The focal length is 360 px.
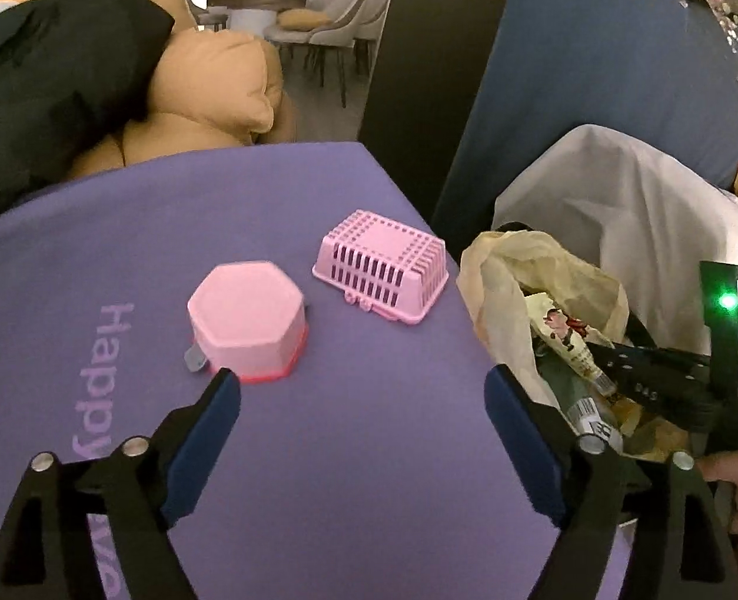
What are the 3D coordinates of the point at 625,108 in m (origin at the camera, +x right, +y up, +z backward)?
(0.372, 0.267, -0.366)

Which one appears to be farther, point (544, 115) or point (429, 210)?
point (429, 210)

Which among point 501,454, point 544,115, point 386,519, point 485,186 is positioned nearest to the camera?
point 386,519

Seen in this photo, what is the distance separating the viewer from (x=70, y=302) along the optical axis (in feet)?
0.628

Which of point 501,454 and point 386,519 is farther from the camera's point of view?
point 501,454

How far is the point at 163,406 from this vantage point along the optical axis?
16.6 centimetres

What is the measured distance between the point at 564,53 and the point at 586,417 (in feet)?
1.276

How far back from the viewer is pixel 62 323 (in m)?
0.179

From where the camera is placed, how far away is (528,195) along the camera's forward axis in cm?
44.8

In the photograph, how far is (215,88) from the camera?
0.390 metres

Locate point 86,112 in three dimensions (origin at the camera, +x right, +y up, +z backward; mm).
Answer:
(-355, 231, -303)

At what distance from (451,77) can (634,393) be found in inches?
16.19

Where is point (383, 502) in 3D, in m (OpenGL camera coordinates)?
(0.007, -0.098, -0.156)

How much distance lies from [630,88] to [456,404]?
494 mm

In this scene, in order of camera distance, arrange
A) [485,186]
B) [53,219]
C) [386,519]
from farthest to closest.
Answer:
[485,186] → [53,219] → [386,519]

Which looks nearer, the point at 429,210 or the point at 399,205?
the point at 399,205

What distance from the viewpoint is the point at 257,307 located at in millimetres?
182

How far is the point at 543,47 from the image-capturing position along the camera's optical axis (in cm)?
29.8

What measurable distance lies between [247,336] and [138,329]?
0.088 metres

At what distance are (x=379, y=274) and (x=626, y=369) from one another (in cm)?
20.4

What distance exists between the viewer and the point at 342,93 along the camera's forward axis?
2126 millimetres

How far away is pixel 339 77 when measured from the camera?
91.51 inches

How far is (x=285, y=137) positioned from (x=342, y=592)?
0.536 meters
